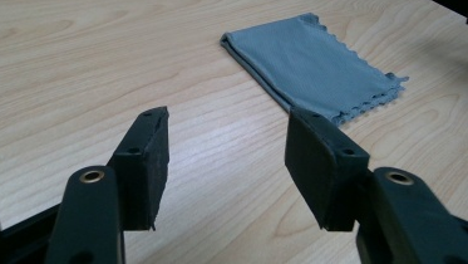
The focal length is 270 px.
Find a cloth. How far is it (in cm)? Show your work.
Pixel: (313, 67)
Edge pixels: (247, 27), (370, 110)
Apparent size = √((370 - 247)² + (110 - 27)²) = 148 px
Real size ≈ 13.0 cm
Depth = focal length × real size / apparent size = 270 × 13.0 / 148 = 23.7 cm
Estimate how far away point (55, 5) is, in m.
0.24
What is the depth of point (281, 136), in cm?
18.7
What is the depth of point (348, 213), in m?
0.07
